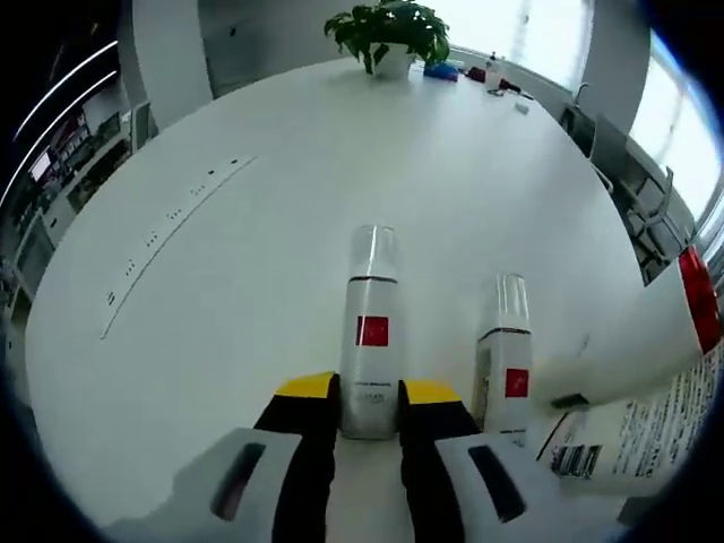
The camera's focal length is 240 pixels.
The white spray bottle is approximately 1 inch in width.
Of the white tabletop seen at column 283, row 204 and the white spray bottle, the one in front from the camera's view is the white spray bottle.
